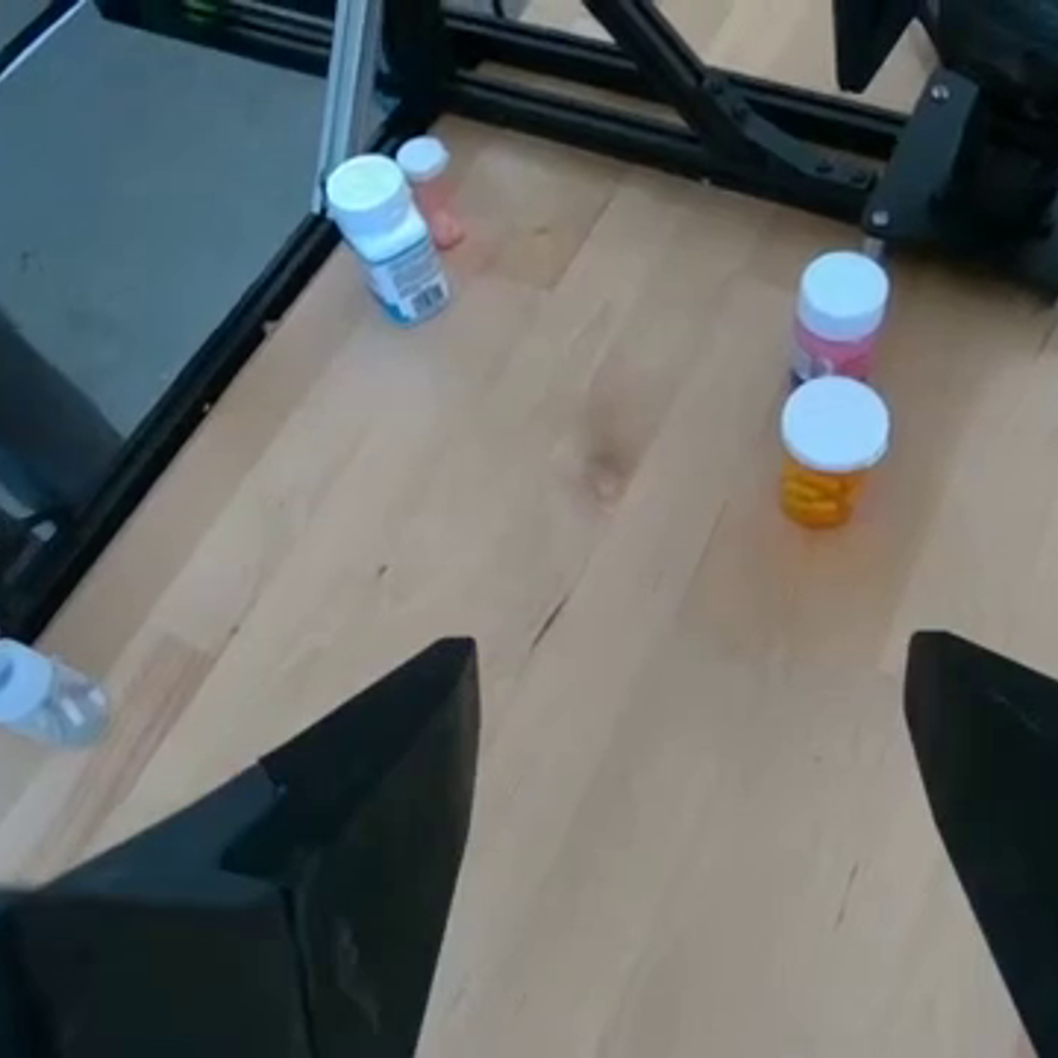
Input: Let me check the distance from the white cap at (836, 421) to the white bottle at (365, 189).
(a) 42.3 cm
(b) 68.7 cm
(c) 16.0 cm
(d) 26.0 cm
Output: d
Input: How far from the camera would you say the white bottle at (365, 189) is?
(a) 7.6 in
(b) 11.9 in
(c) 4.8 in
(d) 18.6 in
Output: d
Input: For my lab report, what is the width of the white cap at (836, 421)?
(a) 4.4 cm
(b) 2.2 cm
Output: a
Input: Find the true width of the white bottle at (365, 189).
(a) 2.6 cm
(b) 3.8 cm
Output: b
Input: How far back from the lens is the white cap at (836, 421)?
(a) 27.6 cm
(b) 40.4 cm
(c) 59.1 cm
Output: b
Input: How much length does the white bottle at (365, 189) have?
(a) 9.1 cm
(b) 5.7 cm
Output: a
